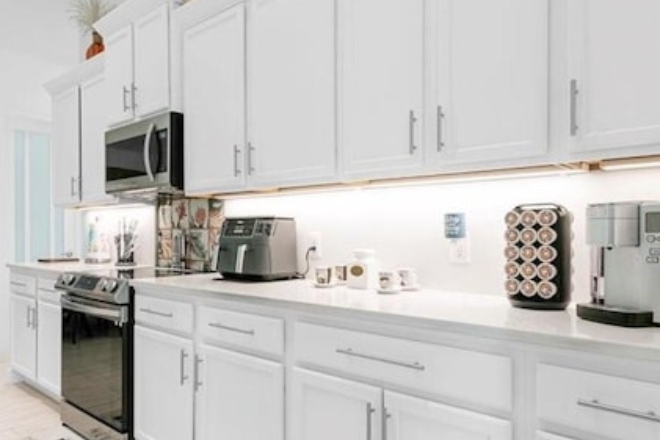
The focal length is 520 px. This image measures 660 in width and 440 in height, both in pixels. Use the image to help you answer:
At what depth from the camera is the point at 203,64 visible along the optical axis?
9.13ft

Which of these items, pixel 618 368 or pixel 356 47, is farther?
pixel 356 47

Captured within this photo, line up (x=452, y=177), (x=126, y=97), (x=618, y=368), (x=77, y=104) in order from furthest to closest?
1. (x=77, y=104)
2. (x=126, y=97)
3. (x=452, y=177)
4. (x=618, y=368)

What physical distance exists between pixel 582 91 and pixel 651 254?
0.51 m

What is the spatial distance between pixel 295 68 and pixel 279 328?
1.19 m

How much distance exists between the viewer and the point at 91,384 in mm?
2781

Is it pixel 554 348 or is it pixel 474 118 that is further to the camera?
pixel 474 118

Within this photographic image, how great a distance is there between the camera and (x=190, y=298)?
2.25 m

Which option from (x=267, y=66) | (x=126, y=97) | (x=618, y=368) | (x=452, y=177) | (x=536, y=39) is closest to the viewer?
(x=618, y=368)

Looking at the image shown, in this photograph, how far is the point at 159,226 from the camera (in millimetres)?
3637

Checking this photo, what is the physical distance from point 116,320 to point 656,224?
2302 mm

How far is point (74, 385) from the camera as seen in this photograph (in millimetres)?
2926

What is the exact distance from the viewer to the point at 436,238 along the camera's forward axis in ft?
7.39

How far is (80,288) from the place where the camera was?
2807 millimetres

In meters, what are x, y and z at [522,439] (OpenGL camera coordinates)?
(0.49, -0.56, -1.35)

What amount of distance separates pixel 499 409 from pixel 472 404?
0.07m

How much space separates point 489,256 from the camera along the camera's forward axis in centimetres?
209

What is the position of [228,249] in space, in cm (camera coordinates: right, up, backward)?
(-53, -15, -262)

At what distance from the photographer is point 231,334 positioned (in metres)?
2.07

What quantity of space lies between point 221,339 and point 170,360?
0.41 metres

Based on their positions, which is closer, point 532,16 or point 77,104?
point 532,16

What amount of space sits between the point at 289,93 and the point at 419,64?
678mm

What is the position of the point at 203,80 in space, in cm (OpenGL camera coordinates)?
(-69, 76, -279)
